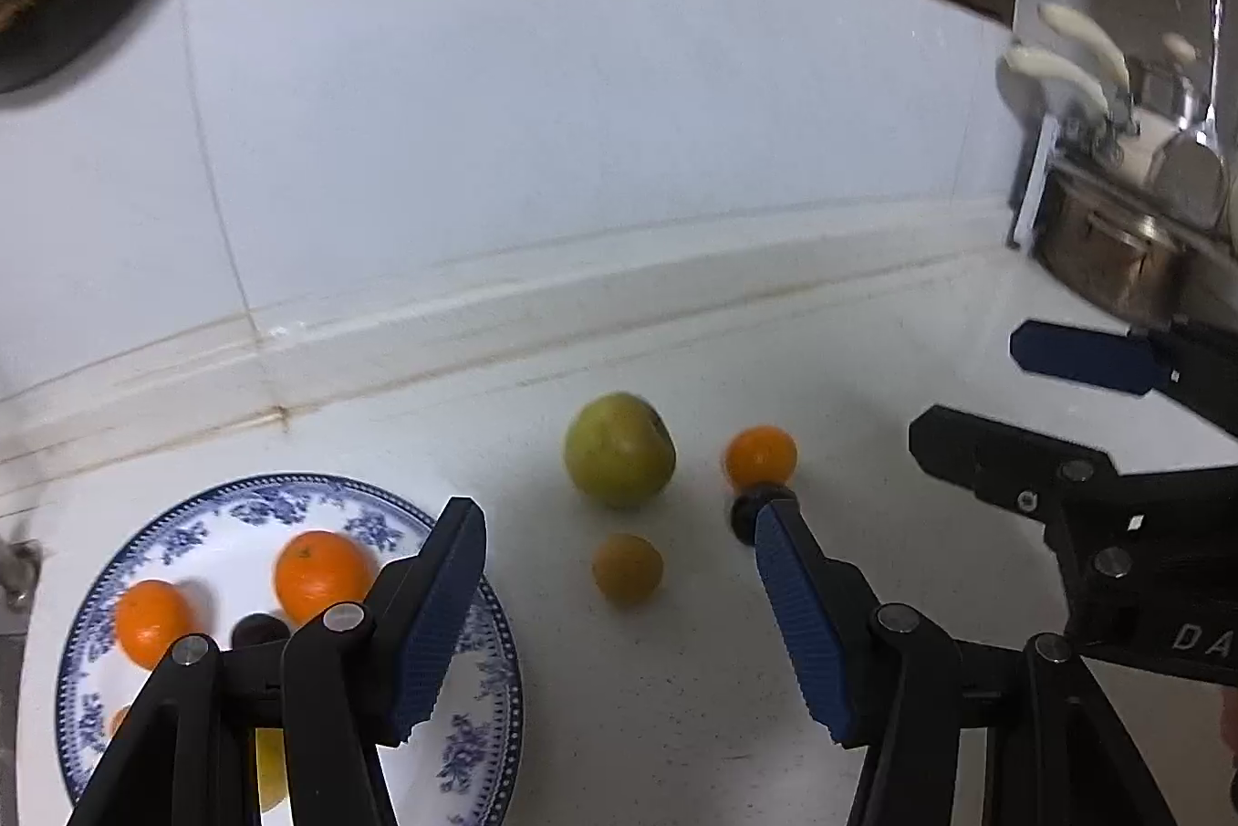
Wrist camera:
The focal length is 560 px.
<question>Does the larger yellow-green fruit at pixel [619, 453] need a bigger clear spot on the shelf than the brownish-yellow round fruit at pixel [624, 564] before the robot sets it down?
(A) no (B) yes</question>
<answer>B</answer>
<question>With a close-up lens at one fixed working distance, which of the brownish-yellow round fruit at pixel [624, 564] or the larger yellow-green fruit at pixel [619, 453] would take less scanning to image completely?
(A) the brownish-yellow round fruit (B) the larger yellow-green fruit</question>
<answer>A</answer>
